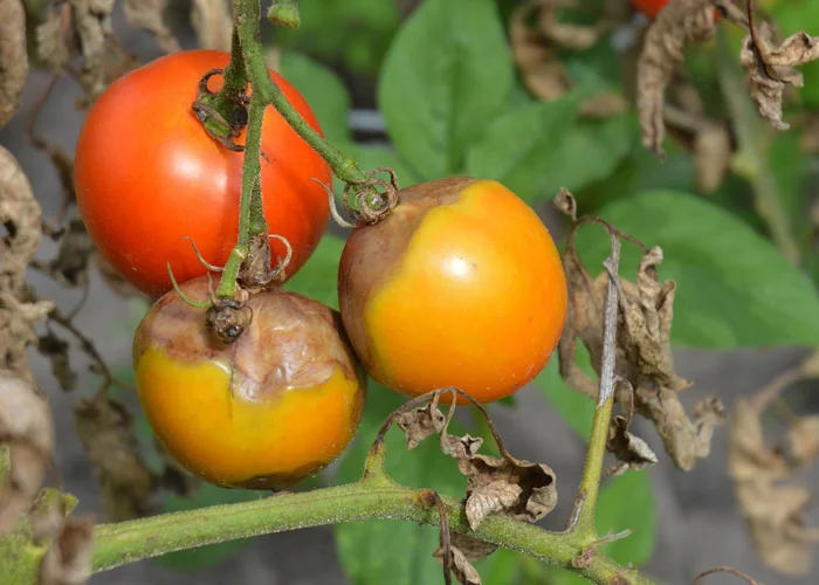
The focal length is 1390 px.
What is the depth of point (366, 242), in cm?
32.4
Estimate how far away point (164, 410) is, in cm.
32.0
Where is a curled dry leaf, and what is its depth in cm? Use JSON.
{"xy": [635, 353], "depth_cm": 35.2}
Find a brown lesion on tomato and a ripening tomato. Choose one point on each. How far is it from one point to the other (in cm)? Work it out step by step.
Brown lesion on tomato: at (262, 345), depth ≈ 31.9 cm
Ripening tomato: at (187, 177), depth ≈ 33.3 cm
Difference across the image ≈ 4.4 cm
Depth difference = 33.3 - 31.9 = 1.4 cm
Straight-line distance = √(difference across the image² + depth difference²) = √(4.4² + 1.4²) = 4.6 cm
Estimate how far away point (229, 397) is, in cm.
31.4
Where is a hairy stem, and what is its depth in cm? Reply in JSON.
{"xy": [603, 404], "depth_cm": 33.7}
